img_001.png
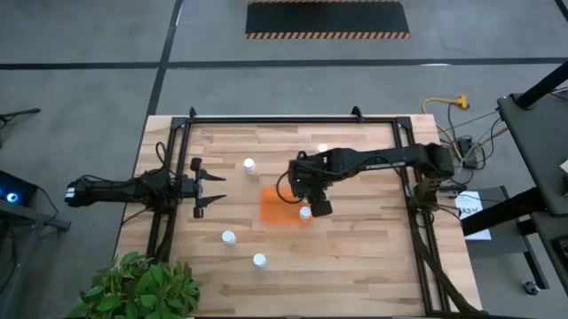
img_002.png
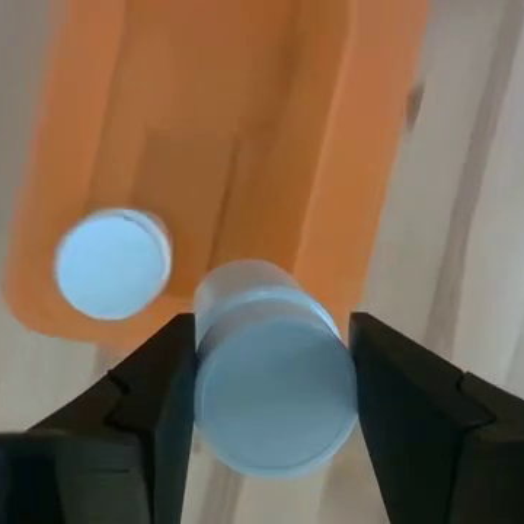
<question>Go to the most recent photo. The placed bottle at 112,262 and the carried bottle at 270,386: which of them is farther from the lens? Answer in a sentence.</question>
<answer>My answer is the placed bottle.</answer>
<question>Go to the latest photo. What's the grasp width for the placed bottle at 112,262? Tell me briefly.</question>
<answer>Somewhere near 3.7 cm.</answer>
